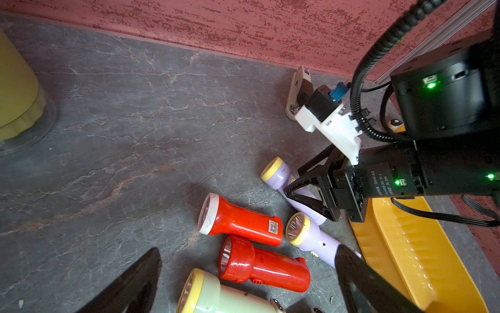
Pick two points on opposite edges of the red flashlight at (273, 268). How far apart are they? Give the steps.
True size: about 12.3 cm
Edges: (220, 255), (310, 277)
Size in pixels = sqrt((310 - 220)^2 + (277 - 255)^2) = 93 px
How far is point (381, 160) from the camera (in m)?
0.193
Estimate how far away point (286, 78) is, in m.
0.459
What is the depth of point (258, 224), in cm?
24.0
